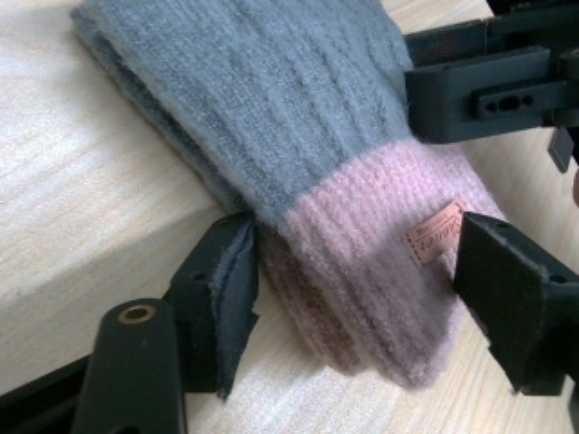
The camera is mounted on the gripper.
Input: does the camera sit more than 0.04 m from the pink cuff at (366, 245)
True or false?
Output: true
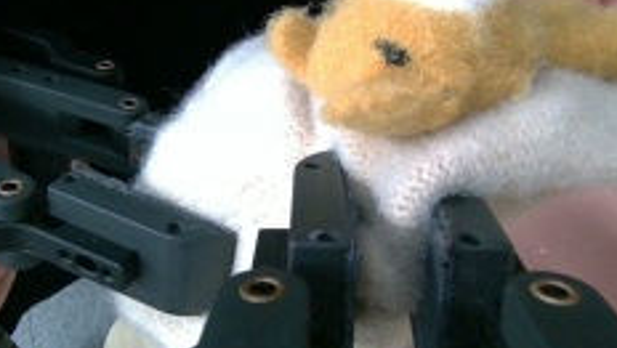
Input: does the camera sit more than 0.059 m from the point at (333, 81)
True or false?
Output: true
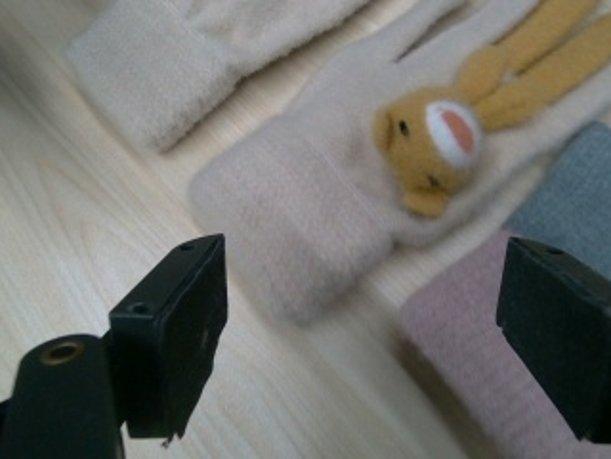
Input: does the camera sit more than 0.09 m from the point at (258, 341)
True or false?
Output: true
